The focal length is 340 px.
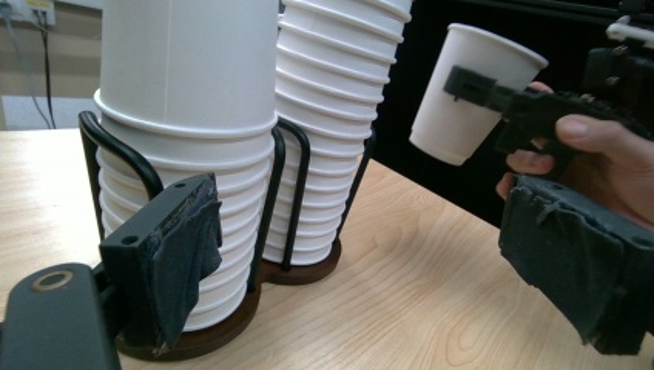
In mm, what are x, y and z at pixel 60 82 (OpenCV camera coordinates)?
(-1005, -389, 1257)

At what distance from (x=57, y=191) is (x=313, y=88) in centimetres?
26.3

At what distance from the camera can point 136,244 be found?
6.2 centimetres

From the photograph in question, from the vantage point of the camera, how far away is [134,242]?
0.063 meters

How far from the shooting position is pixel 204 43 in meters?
0.132

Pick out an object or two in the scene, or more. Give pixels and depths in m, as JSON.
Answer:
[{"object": "held cup", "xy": [441, 125], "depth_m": 0.307}]

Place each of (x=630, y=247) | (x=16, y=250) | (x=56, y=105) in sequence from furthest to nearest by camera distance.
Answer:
(x=56, y=105) → (x=16, y=250) → (x=630, y=247)

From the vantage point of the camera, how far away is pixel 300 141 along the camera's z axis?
0.719 ft

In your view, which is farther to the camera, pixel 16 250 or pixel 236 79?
pixel 16 250

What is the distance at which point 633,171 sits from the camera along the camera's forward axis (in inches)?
9.54

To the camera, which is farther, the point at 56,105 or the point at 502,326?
the point at 56,105

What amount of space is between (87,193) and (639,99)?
45.7 centimetres

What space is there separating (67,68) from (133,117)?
1489 mm

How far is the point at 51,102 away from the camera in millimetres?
1272

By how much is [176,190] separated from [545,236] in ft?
0.309

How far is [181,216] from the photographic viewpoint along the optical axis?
2.98 inches

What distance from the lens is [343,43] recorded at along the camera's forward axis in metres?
0.200

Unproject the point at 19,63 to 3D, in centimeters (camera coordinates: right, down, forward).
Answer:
(-106.6, -42.1, 115.5)
